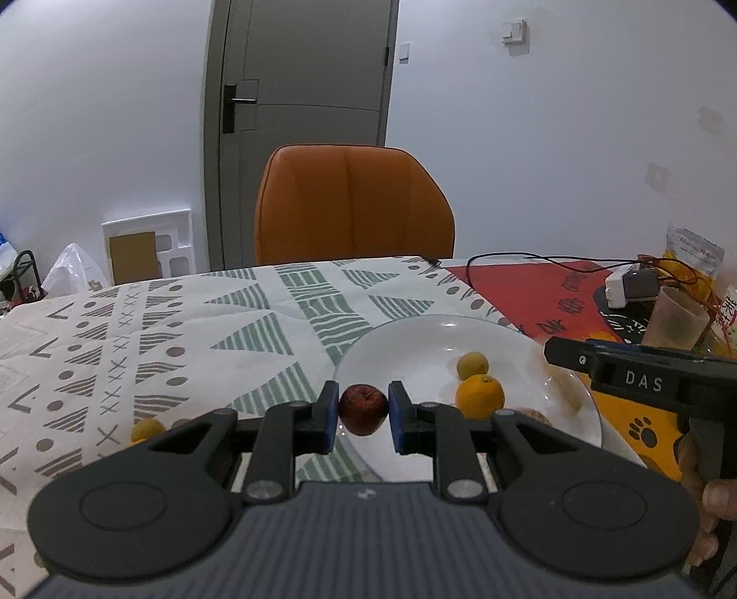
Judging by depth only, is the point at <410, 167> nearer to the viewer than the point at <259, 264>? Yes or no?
no
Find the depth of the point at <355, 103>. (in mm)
approx. 1485 mm
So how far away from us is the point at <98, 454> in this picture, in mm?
approx. 175 mm
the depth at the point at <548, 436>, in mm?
approx. 79 mm
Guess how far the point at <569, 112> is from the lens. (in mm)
approx. 689 mm
